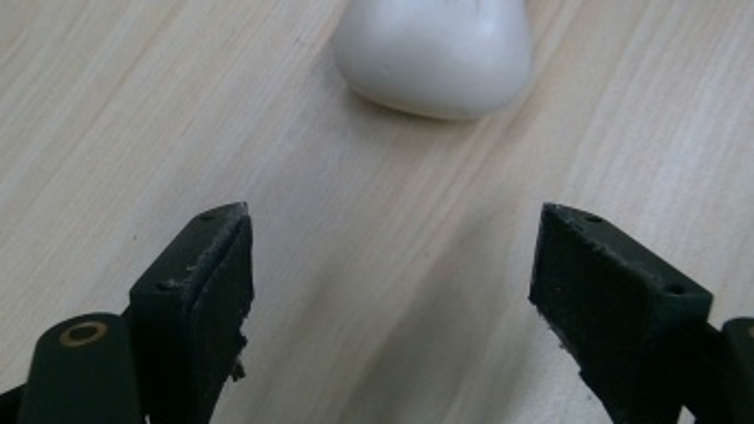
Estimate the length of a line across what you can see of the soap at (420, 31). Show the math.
True span ~ 5.1 cm
Endpoints: (335, 31), (530, 31)
Span in the image = 530 - 335 = 195 px
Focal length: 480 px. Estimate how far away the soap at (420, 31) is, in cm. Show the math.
Depth = focal length * true span / span in the image = 480 * 5.1 / 195 = 12.6 cm
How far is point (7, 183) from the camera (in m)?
0.147
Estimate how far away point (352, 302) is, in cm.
13.3
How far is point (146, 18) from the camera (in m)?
0.156
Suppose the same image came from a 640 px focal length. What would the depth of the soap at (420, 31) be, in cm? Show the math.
Depth = focal length * true span / span in the image = 640 * 5.1 / 195 = 16.7 cm
